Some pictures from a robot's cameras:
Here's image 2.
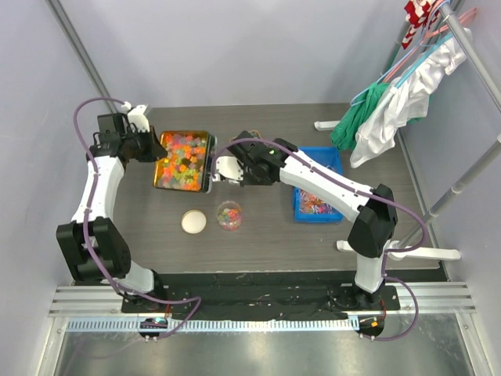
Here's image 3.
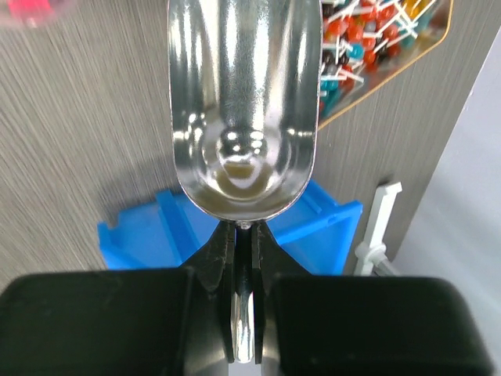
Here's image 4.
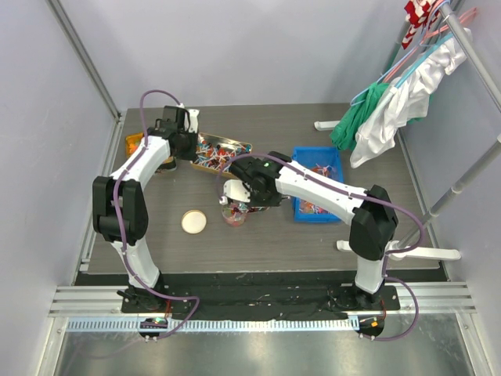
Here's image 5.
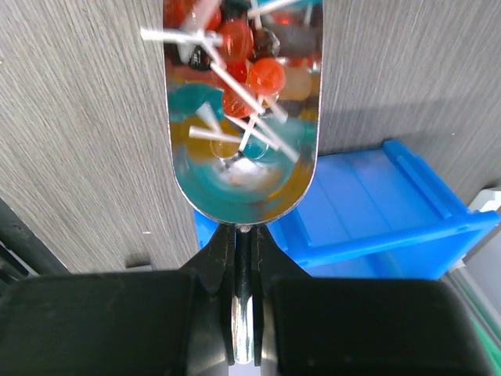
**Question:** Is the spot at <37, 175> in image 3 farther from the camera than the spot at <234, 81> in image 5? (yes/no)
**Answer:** Yes

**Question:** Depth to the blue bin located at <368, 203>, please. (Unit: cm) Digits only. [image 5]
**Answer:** 25.5

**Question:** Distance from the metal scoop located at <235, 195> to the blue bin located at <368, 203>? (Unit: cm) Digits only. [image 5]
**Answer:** 16.7

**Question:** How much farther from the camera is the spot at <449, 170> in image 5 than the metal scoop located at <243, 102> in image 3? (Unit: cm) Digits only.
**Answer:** 26.4

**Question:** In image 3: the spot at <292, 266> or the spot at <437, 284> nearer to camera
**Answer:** spot at <437, 284>

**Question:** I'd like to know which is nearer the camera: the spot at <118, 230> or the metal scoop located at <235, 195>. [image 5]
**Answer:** metal scoop located at <235, 195>

